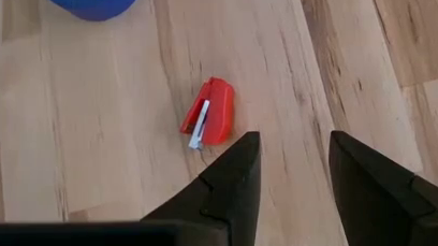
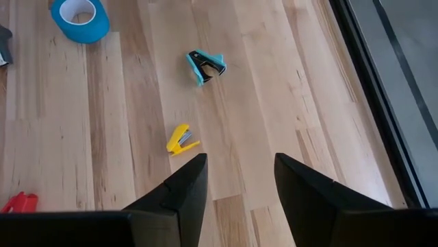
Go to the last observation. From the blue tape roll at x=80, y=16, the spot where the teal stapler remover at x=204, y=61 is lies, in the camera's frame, 17 centimeters to the right, 6 centimeters down and 0 centimeters back.
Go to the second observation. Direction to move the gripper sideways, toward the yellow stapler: left.
